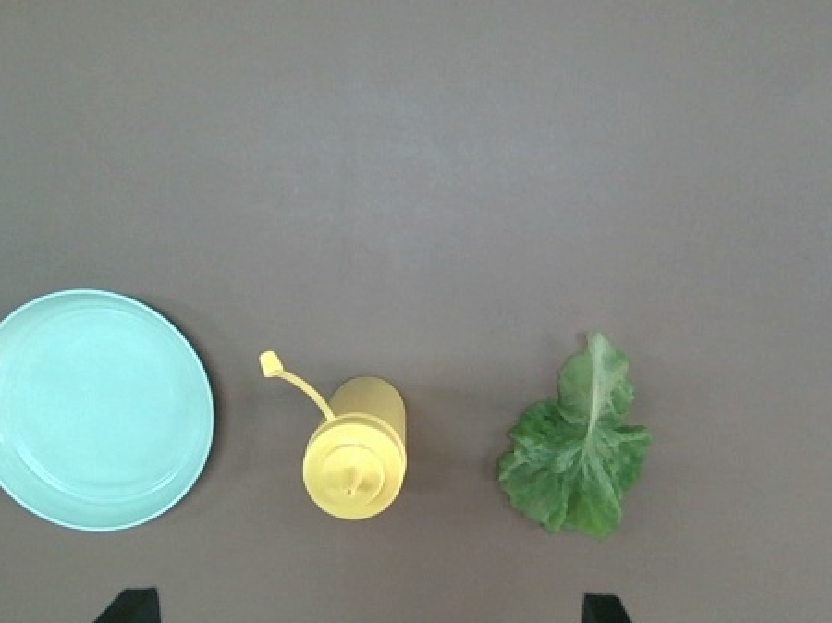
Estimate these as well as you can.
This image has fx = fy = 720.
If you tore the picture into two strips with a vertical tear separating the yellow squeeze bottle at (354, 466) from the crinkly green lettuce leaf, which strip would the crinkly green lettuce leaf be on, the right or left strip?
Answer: Right.
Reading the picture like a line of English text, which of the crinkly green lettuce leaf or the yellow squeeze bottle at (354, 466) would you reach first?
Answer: The yellow squeeze bottle.
